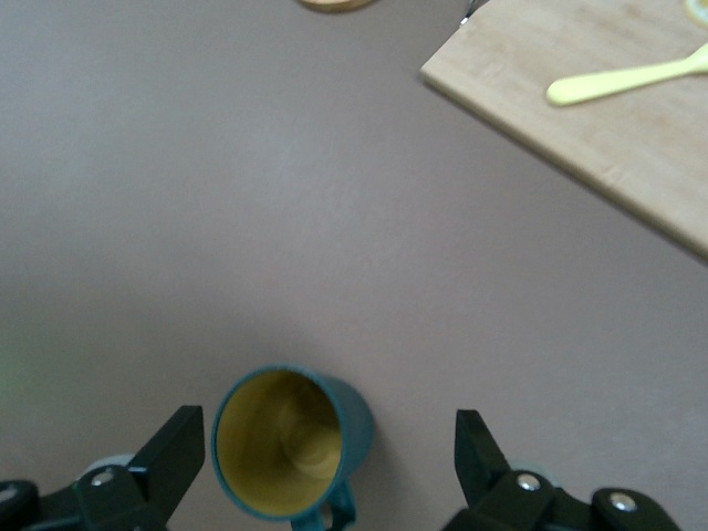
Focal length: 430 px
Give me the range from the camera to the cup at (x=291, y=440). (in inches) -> 13.1 inches
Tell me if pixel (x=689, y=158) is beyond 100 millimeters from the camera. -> yes
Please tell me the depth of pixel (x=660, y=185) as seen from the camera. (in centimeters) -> 31.5 centimeters
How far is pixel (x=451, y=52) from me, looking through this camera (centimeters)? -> 38.5 centimeters
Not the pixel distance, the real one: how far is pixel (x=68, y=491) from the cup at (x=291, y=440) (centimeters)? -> 23.9 centimeters
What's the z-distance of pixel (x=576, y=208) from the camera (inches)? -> 13.2 inches
